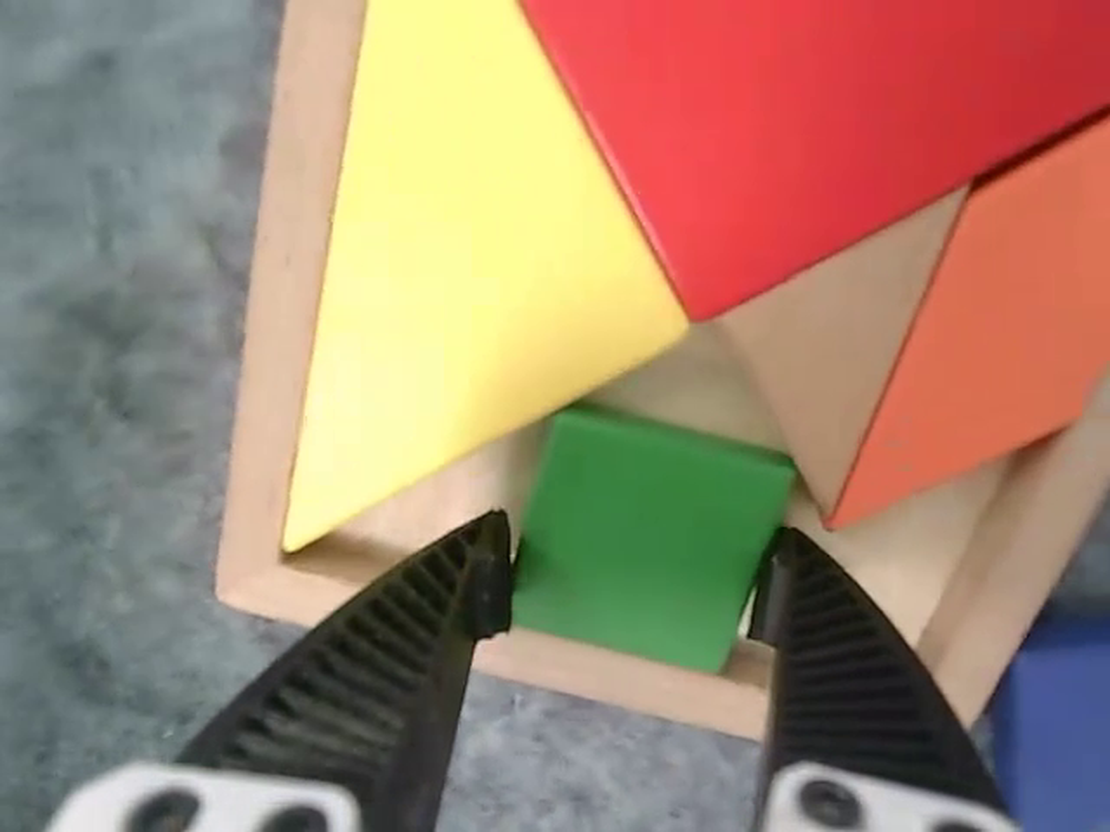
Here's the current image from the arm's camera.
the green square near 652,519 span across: 0.035m
